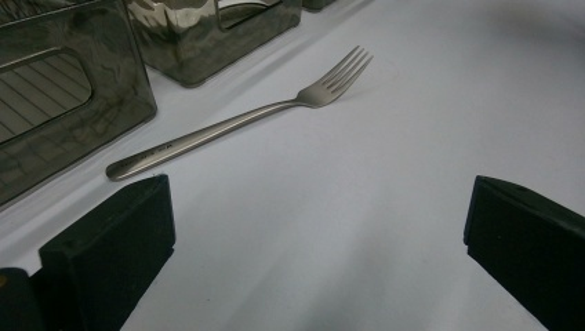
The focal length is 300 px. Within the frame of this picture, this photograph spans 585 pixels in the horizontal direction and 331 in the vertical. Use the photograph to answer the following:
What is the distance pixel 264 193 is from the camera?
165 mm

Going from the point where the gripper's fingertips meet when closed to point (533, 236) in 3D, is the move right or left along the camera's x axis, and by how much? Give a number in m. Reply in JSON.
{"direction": "right", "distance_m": 0.044}

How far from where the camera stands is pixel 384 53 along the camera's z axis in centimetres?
27.4

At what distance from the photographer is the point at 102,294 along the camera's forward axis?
6.1 centimetres

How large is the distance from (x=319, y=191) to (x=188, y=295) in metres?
0.084

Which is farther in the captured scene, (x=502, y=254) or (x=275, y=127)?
(x=275, y=127)

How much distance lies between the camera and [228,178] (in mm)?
170

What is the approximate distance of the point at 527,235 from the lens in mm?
69

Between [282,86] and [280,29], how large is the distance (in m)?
0.077

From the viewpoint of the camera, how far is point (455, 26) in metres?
0.322

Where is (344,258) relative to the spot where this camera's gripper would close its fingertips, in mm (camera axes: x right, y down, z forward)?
(15, 39, 32)

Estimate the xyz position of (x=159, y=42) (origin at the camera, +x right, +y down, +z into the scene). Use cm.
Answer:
(-8.9, -8.3, 20.1)

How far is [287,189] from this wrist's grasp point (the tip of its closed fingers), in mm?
58

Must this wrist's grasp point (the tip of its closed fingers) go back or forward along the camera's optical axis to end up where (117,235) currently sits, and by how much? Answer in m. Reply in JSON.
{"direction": "back", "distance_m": 0.048}

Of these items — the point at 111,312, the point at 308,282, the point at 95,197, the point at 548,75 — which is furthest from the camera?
the point at 548,75

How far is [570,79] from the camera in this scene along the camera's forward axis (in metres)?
0.268

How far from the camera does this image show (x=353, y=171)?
180 millimetres

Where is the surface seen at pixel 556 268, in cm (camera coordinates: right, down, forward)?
(5.7, 2.2, 6.3)

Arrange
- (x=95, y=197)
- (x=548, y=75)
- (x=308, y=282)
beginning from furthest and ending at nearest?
(x=548, y=75) → (x=95, y=197) → (x=308, y=282)

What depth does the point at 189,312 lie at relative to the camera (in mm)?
124

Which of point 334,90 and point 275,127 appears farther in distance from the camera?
point 334,90

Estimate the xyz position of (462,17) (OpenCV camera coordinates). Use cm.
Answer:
(19.7, -16.9, 33.9)

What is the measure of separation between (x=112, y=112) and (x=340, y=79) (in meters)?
0.164

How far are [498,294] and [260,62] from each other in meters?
0.220

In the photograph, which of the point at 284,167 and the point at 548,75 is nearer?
the point at 284,167

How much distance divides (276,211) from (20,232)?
12.3 centimetres

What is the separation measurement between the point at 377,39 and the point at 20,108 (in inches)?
11.34
